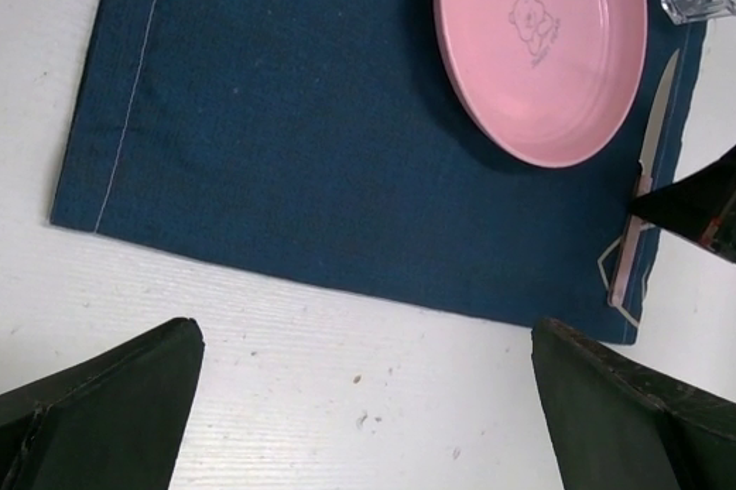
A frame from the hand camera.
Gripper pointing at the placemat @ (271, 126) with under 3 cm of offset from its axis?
Nope
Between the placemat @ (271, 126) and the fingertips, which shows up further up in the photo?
The placemat @ (271, 126) is further up in the photo.
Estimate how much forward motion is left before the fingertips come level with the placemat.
15.7 cm from the fingertips.
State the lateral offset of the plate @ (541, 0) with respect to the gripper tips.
Close to 11.4 cm right.
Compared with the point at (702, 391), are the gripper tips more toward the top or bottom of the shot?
The gripper tips are closer to the top edge than the point at (702, 391).
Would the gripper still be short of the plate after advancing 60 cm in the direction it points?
Nope
